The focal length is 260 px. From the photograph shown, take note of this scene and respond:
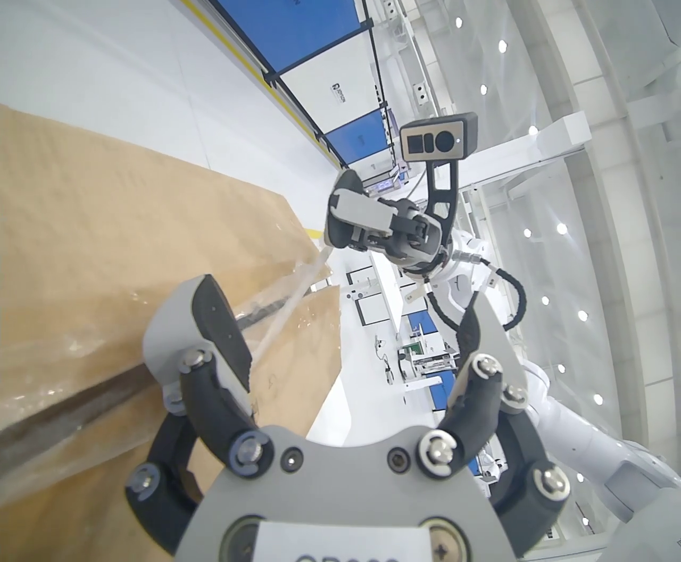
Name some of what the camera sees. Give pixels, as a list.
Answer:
- clear tape strip (300, 285)

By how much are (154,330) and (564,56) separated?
6411mm

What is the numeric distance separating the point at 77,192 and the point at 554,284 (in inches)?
289.76

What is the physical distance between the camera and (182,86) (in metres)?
1.290

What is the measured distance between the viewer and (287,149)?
8.207 ft

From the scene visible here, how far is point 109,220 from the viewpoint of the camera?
0.111m

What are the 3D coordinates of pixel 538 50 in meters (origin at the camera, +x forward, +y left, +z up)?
(4.110, -3.415, 4.151)

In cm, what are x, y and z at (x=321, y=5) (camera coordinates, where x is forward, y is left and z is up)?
(190.0, 21.0, 222.4)

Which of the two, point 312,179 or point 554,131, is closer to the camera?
point 312,179

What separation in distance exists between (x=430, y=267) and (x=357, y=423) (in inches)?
103.97

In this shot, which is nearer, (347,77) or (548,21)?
(347,77)

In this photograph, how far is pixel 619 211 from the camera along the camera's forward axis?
13.372 feet

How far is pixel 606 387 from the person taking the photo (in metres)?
5.084

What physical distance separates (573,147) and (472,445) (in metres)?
5.938

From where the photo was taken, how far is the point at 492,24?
15.192ft

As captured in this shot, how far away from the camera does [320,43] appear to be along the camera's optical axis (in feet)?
7.360

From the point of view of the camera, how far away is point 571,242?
5046 mm

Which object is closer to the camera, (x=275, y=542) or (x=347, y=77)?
(x=275, y=542)
